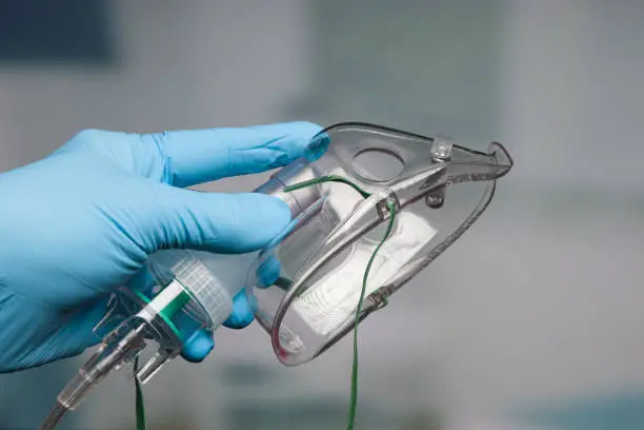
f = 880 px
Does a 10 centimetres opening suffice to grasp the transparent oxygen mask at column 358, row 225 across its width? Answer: yes
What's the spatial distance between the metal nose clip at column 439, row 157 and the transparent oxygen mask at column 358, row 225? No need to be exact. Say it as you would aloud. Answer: five centimetres
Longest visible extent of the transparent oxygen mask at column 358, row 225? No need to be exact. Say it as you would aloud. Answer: twelve centimetres
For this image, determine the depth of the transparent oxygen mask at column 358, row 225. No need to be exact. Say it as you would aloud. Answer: thirty-four centimetres
